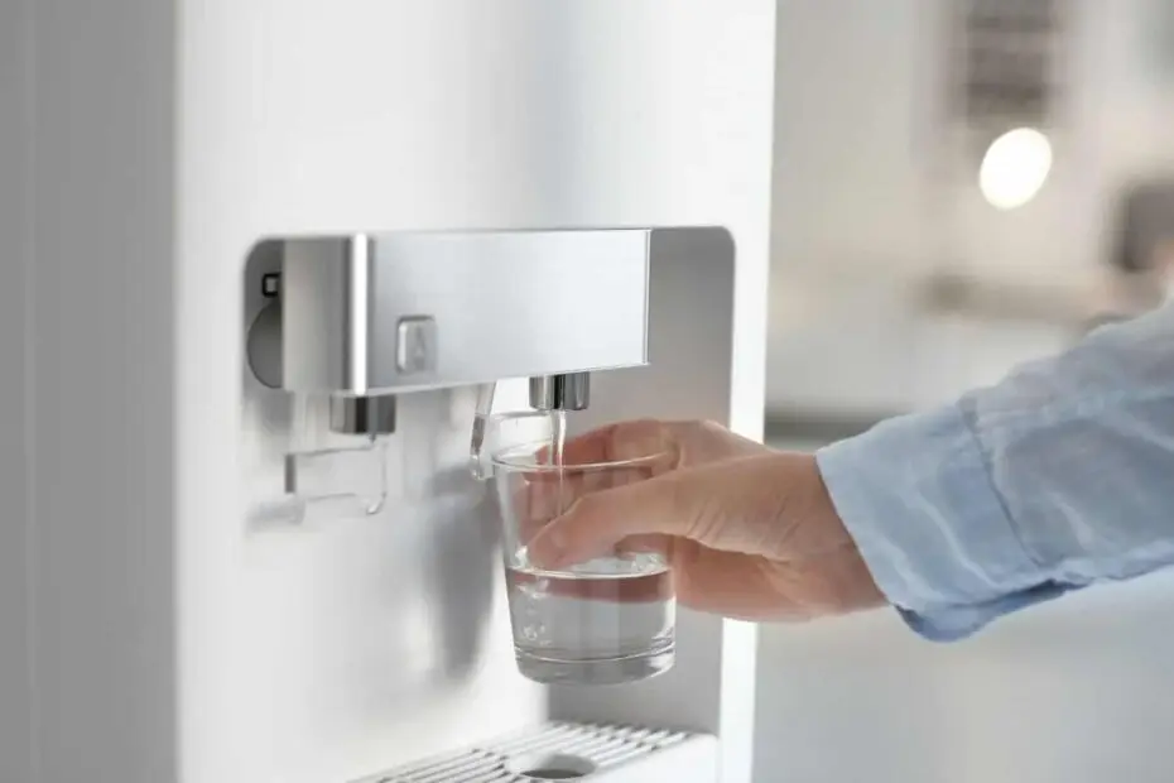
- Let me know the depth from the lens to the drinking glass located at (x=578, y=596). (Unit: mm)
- 1112 mm.
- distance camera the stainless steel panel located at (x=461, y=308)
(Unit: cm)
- 98.7 cm.
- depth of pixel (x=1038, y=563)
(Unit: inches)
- 42.4 in.
